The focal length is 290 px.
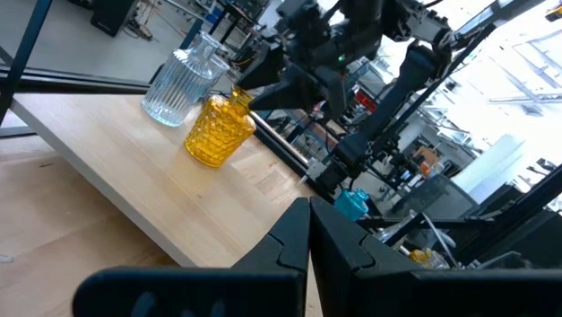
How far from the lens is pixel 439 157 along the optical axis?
3726 mm

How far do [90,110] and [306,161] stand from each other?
24.42 inches

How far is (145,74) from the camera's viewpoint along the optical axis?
9.662 ft

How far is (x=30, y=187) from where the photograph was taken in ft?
0.830

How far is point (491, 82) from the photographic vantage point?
3.525 meters

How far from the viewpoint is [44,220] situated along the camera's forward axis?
23.8 cm

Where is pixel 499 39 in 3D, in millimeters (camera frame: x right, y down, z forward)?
(2586, -1409, 3364)

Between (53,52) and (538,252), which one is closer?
(53,52)

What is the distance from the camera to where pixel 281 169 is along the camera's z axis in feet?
2.356

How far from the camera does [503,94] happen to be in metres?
3.495

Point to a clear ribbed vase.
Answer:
[180,82]

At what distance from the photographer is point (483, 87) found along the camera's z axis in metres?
3.562

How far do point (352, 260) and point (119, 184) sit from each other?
0.834 ft

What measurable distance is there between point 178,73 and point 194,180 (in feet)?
0.463

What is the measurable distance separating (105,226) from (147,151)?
90 millimetres

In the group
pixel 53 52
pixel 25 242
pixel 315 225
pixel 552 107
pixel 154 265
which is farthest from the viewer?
pixel 552 107

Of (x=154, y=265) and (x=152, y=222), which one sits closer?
(x=152, y=222)

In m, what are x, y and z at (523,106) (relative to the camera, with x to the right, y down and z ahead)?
(2.943, -0.631, 3.449)
